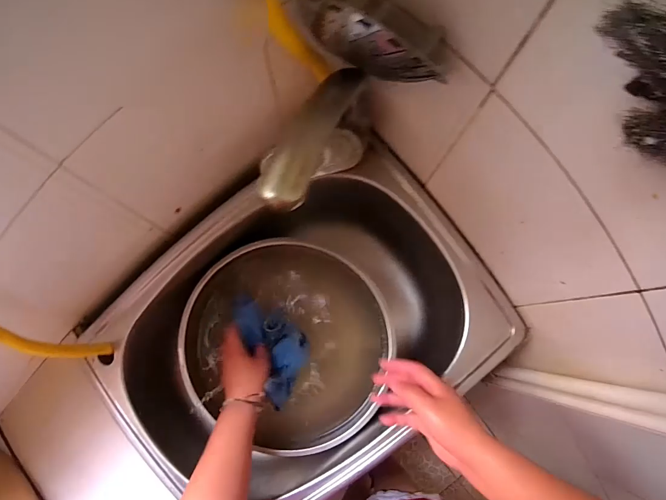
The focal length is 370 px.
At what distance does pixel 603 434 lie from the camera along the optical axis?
465 mm

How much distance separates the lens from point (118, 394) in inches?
16.49

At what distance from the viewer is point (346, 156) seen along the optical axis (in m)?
0.40

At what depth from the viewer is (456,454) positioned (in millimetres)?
317

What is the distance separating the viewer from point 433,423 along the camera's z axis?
334 mm

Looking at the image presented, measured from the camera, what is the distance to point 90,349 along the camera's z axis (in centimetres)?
42.4

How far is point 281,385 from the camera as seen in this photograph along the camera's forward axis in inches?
19.05

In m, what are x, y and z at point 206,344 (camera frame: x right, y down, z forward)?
(-0.185, 0.134, 0.510)

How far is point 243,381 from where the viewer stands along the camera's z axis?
0.44 metres

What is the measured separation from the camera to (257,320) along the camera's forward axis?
523 mm

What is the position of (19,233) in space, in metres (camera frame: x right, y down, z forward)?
(-0.408, -0.041, 0.361)
